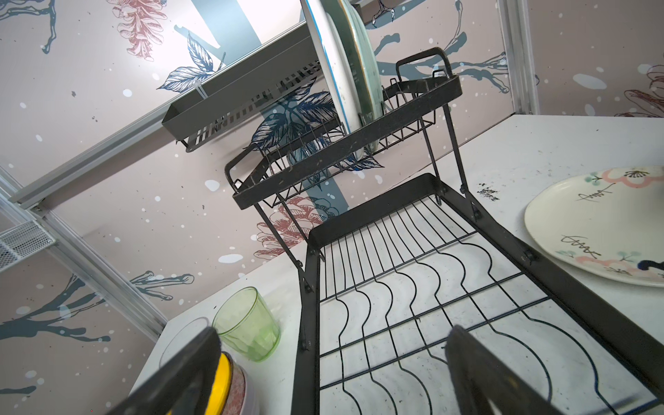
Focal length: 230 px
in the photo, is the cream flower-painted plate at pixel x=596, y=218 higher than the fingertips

yes

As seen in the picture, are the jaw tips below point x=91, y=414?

no

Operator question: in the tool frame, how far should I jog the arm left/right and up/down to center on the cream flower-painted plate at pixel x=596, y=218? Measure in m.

right by 0.350 and down by 0.066

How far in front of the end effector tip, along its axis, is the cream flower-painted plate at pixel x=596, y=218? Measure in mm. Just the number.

198

